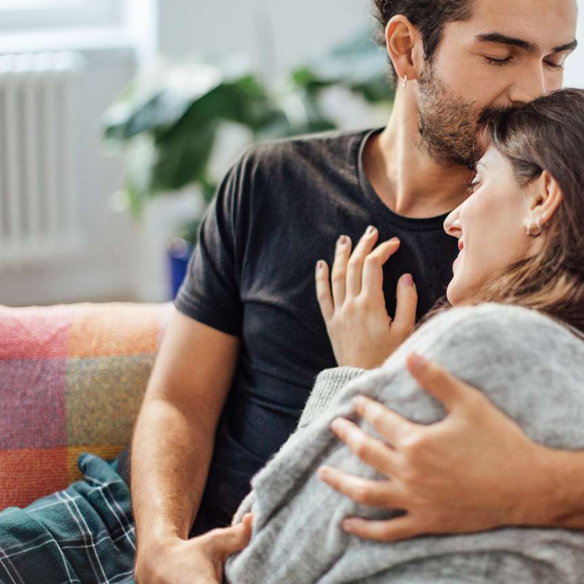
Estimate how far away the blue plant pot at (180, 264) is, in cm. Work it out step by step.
Edges: (187, 240), (170, 298)
Actual size ≈ 17.8 cm
Size in the image = √((187 − 170)² + (298 − 240)²) = 60 px
Focal length ≈ 1010 px
Depth = focal length × actual size ÷ size in the image = 1010 × 17.8 ÷ 60 = 299.6 cm
